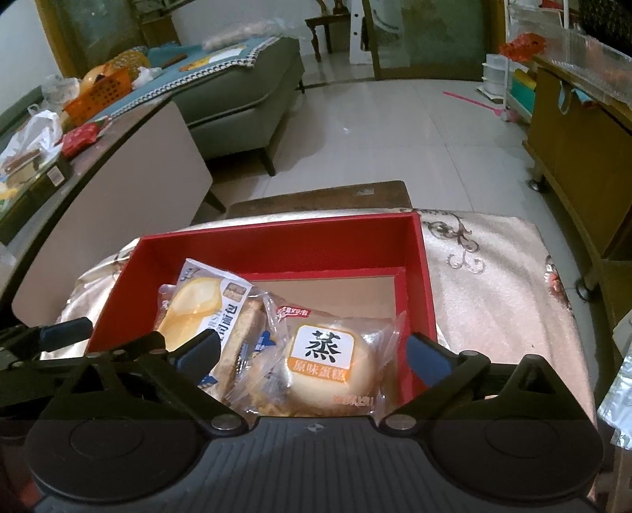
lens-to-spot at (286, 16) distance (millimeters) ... 2020
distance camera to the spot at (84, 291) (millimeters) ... 332
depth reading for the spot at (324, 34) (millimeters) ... 2087
